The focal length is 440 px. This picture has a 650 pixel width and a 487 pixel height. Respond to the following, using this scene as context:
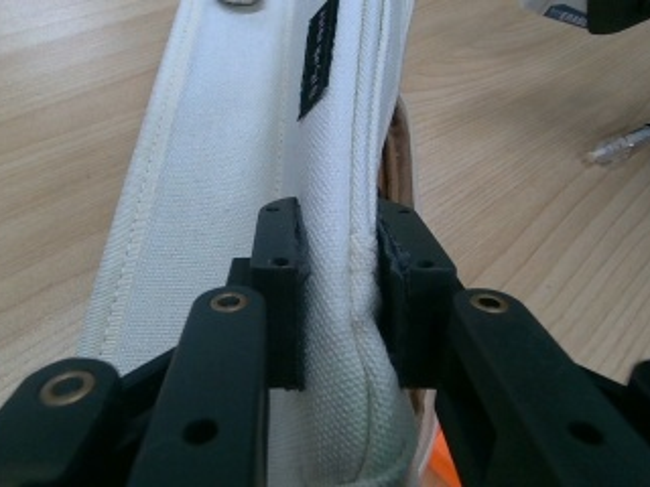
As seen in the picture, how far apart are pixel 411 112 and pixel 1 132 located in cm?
19.0

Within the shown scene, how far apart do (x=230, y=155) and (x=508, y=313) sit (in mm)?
140

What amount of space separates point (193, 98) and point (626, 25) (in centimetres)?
21.2

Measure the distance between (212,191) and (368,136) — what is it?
87mm

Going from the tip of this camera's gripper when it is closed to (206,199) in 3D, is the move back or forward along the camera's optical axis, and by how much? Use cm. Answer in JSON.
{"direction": "forward", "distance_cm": 6.7}

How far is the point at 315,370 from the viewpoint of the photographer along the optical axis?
88mm

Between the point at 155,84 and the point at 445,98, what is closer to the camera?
the point at 155,84

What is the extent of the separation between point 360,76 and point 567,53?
0.844ft

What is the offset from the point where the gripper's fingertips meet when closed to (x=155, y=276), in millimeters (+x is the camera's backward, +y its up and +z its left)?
(-51, -17, 62)

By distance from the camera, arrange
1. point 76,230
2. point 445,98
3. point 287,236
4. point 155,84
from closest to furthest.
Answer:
1. point 287,236
2. point 76,230
3. point 155,84
4. point 445,98

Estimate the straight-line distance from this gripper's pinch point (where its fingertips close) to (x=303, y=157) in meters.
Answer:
0.019

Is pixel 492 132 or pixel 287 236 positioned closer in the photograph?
pixel 287 236

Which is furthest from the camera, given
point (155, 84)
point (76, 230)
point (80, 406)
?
point (155, 84)

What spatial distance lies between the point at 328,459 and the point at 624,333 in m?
0.184

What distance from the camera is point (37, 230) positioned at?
157 mm

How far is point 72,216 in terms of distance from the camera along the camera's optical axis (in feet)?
0.534

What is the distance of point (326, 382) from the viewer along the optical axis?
3.39 inches

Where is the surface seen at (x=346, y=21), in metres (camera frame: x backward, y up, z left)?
(-0.123, 0.062, -0.006)

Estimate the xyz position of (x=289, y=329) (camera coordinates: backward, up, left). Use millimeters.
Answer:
(-84, -16, 7)

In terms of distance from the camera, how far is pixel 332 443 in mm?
84

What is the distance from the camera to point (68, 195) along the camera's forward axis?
0.544ft

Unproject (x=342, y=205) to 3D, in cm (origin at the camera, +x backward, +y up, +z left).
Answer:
(-10.0, 0.8, -0.4)

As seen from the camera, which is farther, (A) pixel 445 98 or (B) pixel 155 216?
(A) pixel 445 98

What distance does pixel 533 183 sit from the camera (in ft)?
0.777

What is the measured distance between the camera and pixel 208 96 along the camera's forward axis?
0.647ft

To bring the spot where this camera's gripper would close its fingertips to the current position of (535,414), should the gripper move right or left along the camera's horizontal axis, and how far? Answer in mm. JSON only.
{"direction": "right", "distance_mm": 25}

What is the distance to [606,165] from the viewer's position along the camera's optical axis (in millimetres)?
260
